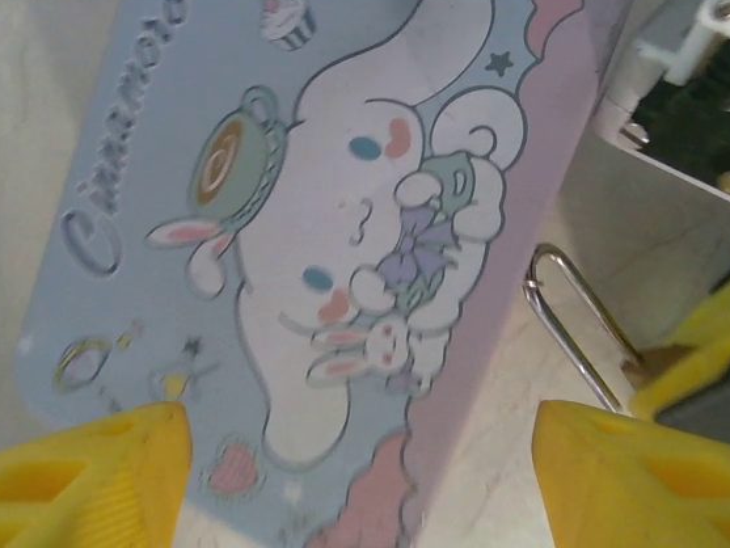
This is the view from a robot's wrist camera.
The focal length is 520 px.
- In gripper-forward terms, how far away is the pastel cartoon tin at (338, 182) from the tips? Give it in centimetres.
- Approx. 5.2 centimetres
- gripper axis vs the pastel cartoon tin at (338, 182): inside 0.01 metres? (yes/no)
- No
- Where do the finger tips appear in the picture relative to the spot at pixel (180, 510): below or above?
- Above
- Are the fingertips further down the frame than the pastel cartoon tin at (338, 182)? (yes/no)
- Yes
